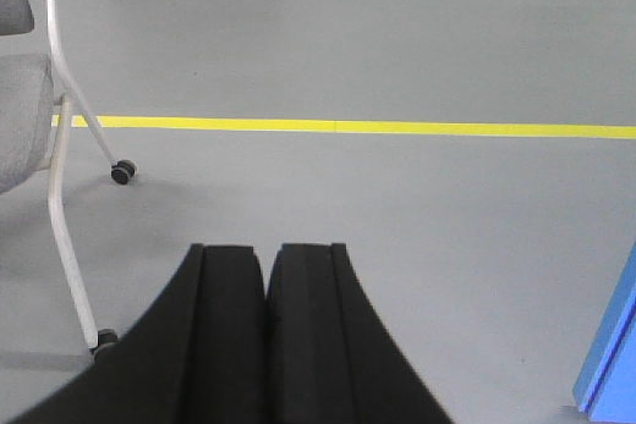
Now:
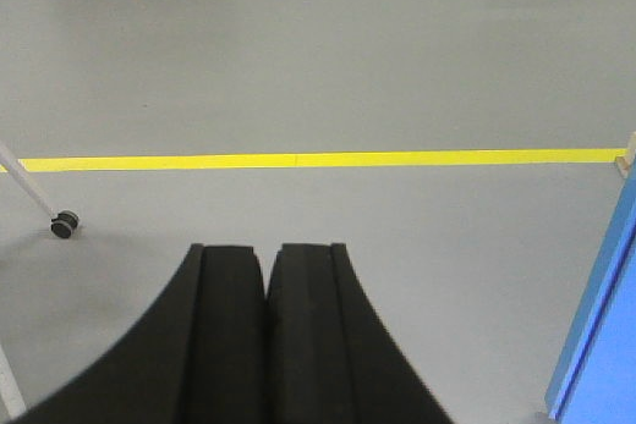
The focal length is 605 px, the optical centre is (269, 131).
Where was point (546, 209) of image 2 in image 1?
[572, 177]
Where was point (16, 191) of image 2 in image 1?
[79, 143]
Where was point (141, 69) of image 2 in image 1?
[192, 41]
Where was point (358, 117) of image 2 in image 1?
[396, 90]
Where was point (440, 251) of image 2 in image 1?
[469, 209]
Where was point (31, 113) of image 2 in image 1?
[91, 76]
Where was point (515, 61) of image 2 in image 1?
[552, 44]
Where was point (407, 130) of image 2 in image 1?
[443, 103]
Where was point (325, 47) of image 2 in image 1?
[367, 26]
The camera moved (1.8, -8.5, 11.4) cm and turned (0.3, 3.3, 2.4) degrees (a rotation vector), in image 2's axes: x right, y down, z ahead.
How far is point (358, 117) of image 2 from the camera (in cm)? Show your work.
Match in image 1: (396, 90)
Lens distortion: small
With the camera's turn undone = (396, 90) rotated by (-0.3, -3.3, -2.4) degrees = (358, 89)
Disparity in y = 89 - 117 = -28 px
Pixels from centre = 89 - 131 = -42 px
Depth = (focal length * move down - pixels from centre * move ahead) / disparity = (605 * (-8.5) - (-42) * 11.4) / (-28) = (-5142.5 - (-478.8)) / (-28) = -4663.7 / (-28) = 166.6 cm
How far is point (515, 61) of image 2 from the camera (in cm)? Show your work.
Match in image 1: (552, 44)
Lens distortion: small
With the camera's turn undone = (552, 44) rotated by (-0.3, -3.3, -2.4) degrees = (507, 39)
Disparity in y = 39 - 61 = -22 px
Pixels from centre = 39 - 131 = -92 px
Depth = (focal length * move down - pixels from centre * move ahead) / disparity = (605 * (-8.5) - (-92) * 11.4) / (-22) = (-5142.5 - (-1048.8)) / (-22) = -4093.7 / (-22) = 186.1 cm
